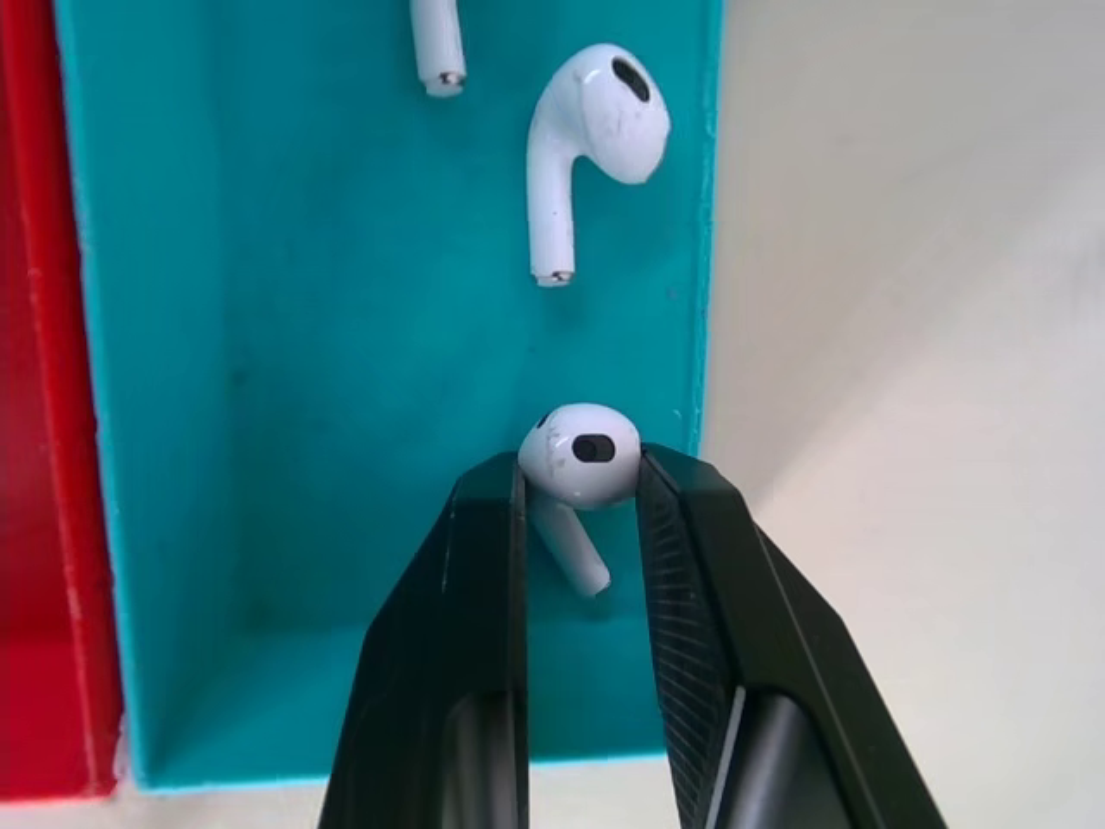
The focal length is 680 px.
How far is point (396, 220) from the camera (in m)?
0.101
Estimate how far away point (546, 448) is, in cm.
9.4
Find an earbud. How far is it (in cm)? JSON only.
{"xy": [584, 458], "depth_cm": 9.3}
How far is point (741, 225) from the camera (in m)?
0.109
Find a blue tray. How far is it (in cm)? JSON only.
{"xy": [259, 569], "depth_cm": 10.6}
